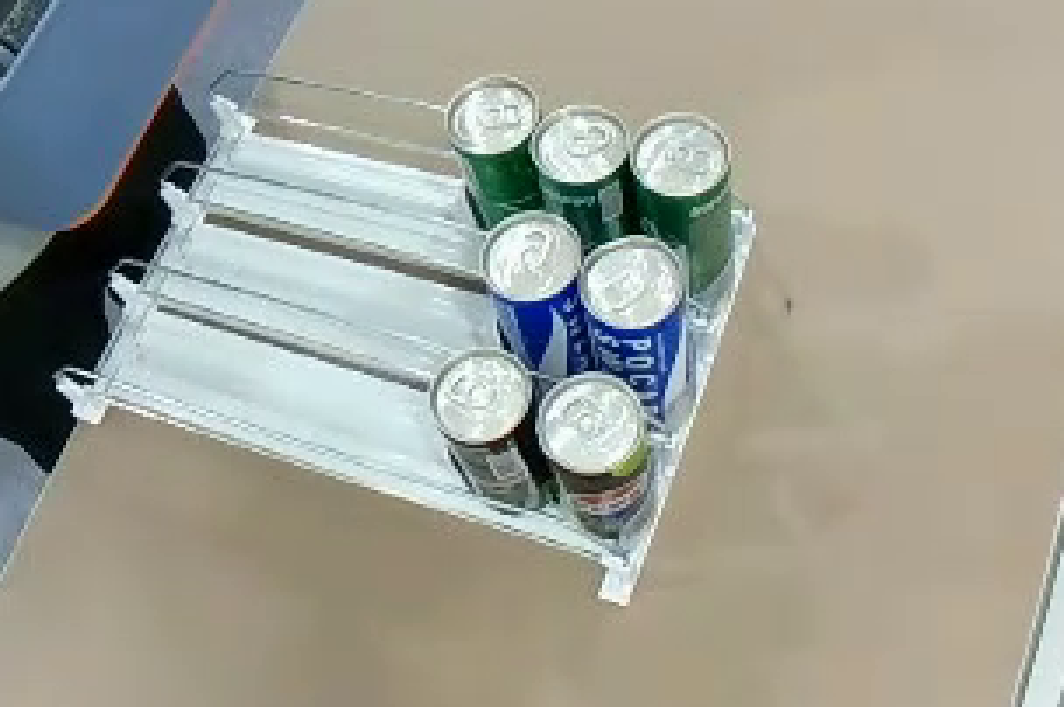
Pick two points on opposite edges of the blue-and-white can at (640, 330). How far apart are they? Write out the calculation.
True span ~ 4.6 cm
Endpoints: (592, 334), (683, 327)
Span in pixels = sqrt((683 - 592)**2 + (334 - 327)**2) = 91 px
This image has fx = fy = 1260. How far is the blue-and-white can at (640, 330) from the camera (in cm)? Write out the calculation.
Distance = focal length * true span / span in pixels = 1260 * 4.6 / 91 = 63.7 cm
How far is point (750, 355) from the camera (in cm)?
72.8
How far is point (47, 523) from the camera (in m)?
0.78
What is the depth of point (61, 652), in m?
0.74
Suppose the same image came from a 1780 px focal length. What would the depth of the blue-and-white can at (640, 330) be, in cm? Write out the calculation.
Distance = focal length * true span / span in pixels = 1780 * 4.6 / 91 = 90.0 cm
